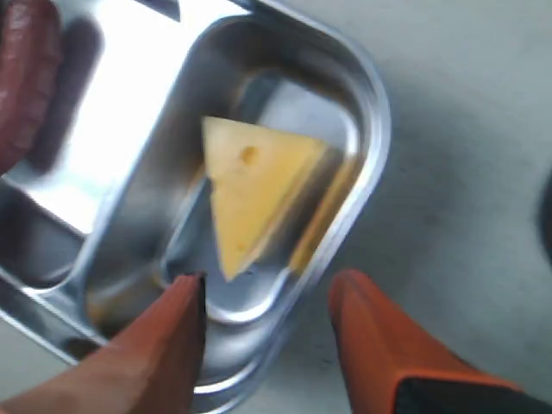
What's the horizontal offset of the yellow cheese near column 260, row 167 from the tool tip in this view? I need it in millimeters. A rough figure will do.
left: 5
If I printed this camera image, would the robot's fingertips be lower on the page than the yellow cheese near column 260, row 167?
Yep
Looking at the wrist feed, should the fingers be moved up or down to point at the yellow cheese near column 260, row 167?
up
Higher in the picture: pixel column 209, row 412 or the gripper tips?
The gripper tips
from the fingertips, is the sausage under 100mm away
Nope
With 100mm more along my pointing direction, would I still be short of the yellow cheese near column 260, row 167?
Nope
